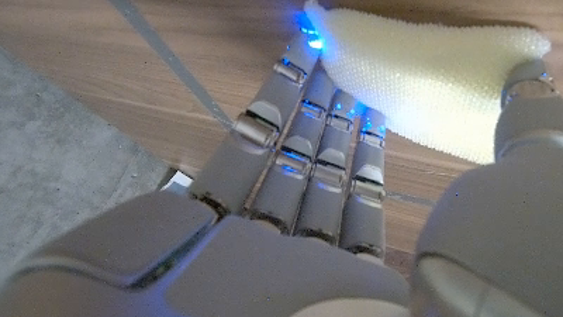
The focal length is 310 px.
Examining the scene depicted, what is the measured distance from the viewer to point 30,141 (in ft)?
1.340

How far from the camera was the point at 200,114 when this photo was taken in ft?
1.024

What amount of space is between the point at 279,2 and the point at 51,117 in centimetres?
37.1

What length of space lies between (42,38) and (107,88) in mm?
59

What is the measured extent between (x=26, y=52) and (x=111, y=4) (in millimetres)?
187

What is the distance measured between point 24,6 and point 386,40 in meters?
0.267

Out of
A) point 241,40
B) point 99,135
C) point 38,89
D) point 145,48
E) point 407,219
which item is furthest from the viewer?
point 99,135

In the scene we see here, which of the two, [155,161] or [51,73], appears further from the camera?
[155,161]

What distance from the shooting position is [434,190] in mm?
257

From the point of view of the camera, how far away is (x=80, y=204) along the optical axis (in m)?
0.468

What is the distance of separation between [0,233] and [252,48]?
14.75 inches

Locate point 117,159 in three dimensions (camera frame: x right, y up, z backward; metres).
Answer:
(-0.222, -0.003, -0.497)

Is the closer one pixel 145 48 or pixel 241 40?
pixel 241 40

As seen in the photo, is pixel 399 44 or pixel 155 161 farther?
pixel 155 161

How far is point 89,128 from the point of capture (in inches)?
17.93

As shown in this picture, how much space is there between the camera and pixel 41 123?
0.412 m

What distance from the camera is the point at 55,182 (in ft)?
1.436

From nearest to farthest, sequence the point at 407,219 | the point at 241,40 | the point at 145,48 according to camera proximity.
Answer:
1. the point at 241,40
2. the point at 145,48
3. the point at 407,219

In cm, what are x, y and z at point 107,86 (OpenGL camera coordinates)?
(-16.2, 6.4, -34.4)

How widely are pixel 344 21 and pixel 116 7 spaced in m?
0.156

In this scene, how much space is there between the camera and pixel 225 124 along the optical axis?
0.310 meters

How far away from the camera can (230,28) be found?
7.31 inches

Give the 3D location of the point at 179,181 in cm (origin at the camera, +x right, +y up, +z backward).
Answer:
(-16.4, -3.6, -57.6)
